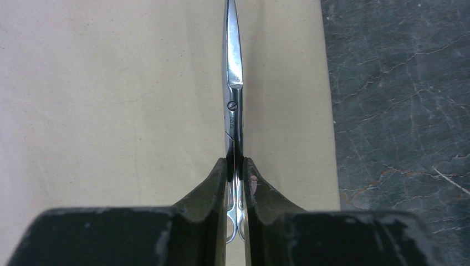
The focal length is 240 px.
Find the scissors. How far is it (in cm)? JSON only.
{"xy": [232, 68], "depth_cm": 13.9}
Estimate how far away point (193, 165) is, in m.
0.176
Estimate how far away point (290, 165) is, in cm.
17.0
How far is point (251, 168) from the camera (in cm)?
12.3
